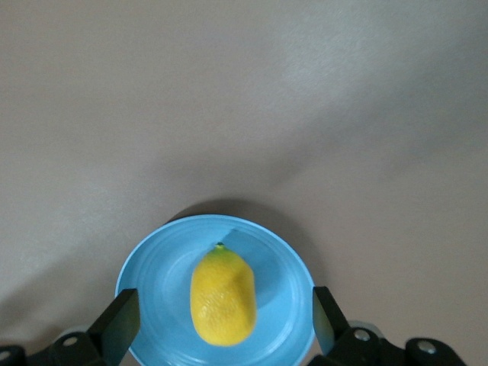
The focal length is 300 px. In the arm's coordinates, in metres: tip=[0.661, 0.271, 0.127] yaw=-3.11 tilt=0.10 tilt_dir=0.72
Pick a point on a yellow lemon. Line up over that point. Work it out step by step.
Yellow lemon: at (223, 297)
Going straight down, the gripper lands at: (242, 227)
Gap right in the image ≈ -0.013 m
Gap up in the image ≈ -0.047 m
Image right, in the arm's axes = (cos(yaw), sin(yaw)) = (cos(-3.11), sin(-3.11)) = (-1.000, -0.032)
Image up, in the arm's axes = (-sin(yaw), cos(yaw)) = (0.032, -1.000)
Move = gap right * image right + gap up * image up = -0.013 * (-1.000, -0.032) + (-0.047) * (0.032, -1.000) = (0.011, 0.047) m
Goal = tip + move = (0.661, 0.271) + (0.011, 0.047) = (0.672, 0.318) m
Length of the move = sqrt(0.011^2 + 0.047^2) = 0.048 m
Lined up to begin with (within 0.02 m)? 0.048 >= 0.02, so no
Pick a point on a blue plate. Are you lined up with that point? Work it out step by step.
Blue plate: at (152, 290)
Going straight down, the gripper lands at: (242, 227)
Gap right in the image ≈ -0.093 m
Gap up in the image ≈ -0.070 m
Image right, in the arm's axes = (cos(yaw), sin(yaw)) = (cos(-3.11), sin(-3.11)) = (-1.000, -0.032)
Image up, in the arm's axes = (-sin(yaw), cos(yaw)) = (0.032, -1.000)
Move = gap right * image right + gap up * image up = -0.093 * (-1.000, -0.032) + (-0.070) * (0.032, -1.000) = (0.091, 0.073) m
Goal = tip + move = (0.661, 0.271) + (0.091, 0.073) = (0.752, 0.344) m
Length of the move = sqrt(0.091^2 + 0.073^2) = 0.117 m
Lined up (within 0.02 m)? 0.117 >= 0.02, so no
